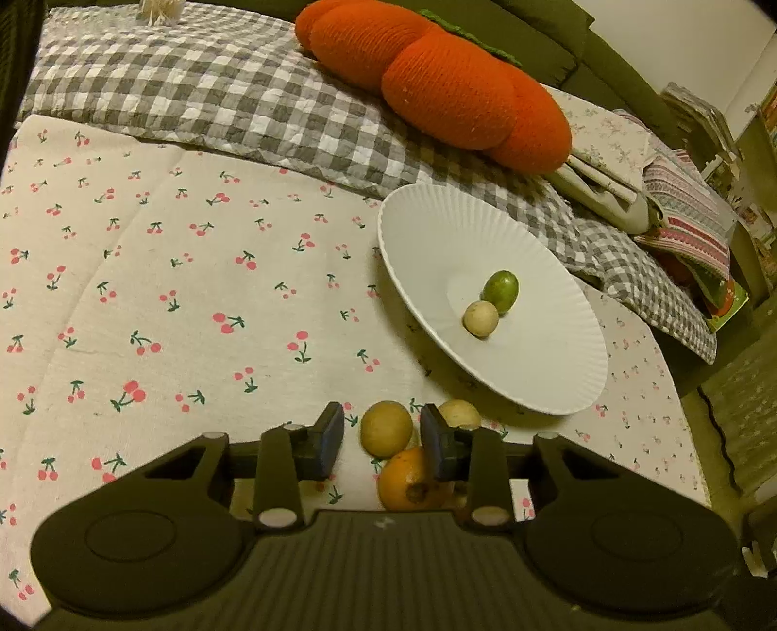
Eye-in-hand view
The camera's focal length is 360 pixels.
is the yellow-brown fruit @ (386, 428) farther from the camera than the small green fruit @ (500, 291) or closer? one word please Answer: closer
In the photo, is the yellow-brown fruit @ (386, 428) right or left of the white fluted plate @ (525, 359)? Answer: left
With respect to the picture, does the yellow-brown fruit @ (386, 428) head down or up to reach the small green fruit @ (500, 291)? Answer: up
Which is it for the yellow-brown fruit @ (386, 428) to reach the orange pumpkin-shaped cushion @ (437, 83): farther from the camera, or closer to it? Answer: farther
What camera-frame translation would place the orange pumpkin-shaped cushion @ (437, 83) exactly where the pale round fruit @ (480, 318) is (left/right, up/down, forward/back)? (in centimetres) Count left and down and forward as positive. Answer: [-2.0, +19.4, -0.9]
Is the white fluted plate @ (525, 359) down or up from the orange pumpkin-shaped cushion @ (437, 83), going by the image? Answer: down
